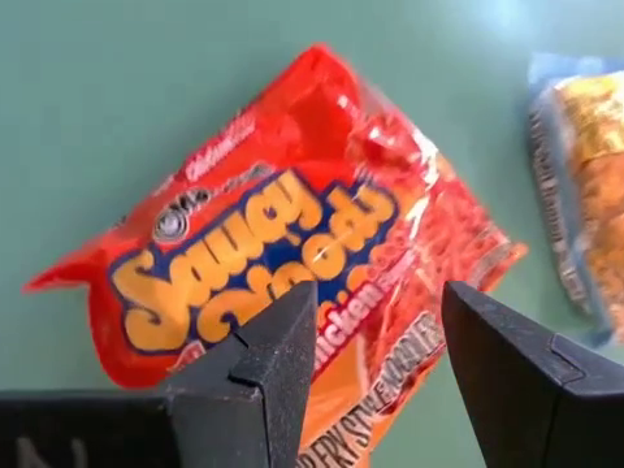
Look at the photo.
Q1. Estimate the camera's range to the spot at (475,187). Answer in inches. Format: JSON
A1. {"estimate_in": 8.0}

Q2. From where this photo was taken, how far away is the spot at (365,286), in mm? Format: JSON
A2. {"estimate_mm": 134}

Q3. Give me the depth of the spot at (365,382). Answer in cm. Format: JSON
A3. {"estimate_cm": 12.9}

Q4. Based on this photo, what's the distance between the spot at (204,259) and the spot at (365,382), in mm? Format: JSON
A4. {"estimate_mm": 61}

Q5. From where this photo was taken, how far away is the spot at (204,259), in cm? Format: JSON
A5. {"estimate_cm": 12.6}

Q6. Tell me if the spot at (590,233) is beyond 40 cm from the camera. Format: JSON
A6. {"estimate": false}

